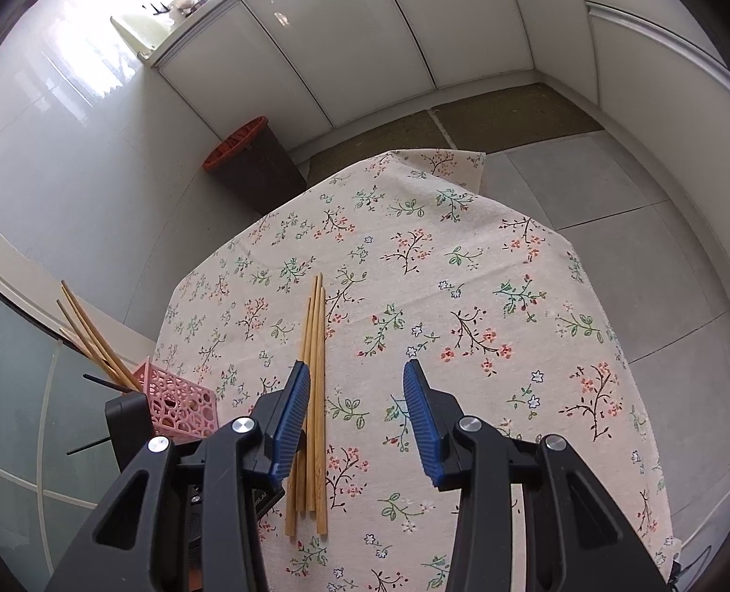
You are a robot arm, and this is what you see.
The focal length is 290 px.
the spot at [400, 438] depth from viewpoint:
20.0 centimeters
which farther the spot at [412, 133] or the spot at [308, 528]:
the spot at [412, 133]
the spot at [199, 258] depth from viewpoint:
76.1 centimeters
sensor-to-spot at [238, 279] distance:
38.9 centimeters
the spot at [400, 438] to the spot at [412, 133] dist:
93.4 centimeters
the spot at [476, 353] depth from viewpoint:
20.7 centimeters
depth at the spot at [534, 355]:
18.5 centimeters
